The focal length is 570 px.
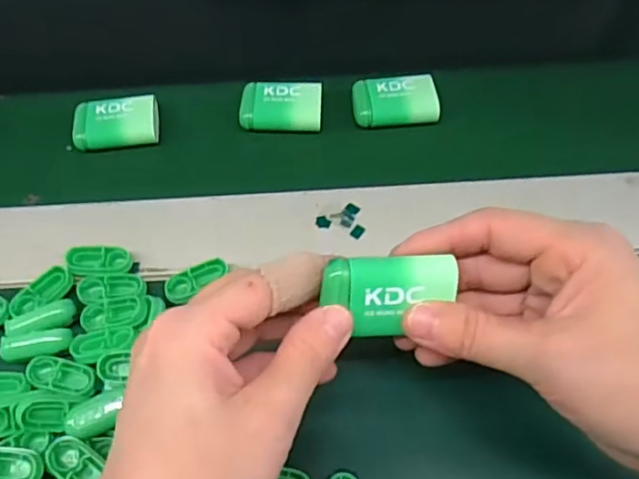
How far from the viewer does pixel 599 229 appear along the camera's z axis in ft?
0.704

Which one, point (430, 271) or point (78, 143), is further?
point (78, 143)

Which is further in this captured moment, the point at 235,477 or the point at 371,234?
the point at 371,234

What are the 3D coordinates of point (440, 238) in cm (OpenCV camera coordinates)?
(4.7, -0.1, 22.7)

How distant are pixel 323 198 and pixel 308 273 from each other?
0.360ft

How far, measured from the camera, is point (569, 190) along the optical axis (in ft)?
1.104

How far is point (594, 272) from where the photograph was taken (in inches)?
8.01

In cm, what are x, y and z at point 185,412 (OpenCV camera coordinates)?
(-4.2, 5.4, 17.5)

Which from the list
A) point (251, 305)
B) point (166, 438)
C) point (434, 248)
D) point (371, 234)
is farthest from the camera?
point (371, 234)

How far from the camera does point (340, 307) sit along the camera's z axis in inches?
8.51

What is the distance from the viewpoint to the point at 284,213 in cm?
32.0

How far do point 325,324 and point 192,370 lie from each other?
5.4 centimetres

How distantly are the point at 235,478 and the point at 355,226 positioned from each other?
167 millimetres

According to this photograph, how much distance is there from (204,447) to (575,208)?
0.850ft

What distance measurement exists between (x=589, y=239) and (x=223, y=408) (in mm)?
141

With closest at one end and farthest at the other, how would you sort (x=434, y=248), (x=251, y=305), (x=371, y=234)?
(x=251, y=305), (x=434, y=248), (x=371, y=234)

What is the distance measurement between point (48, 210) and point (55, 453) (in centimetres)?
14.2

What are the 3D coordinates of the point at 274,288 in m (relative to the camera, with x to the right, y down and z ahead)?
(-0.017, 0.018, 0.211)

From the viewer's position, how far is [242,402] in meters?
0.182

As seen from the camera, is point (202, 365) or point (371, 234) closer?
point (202, 365)

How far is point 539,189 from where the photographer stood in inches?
13.21

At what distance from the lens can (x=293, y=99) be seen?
352mm

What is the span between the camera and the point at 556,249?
21.2 cm
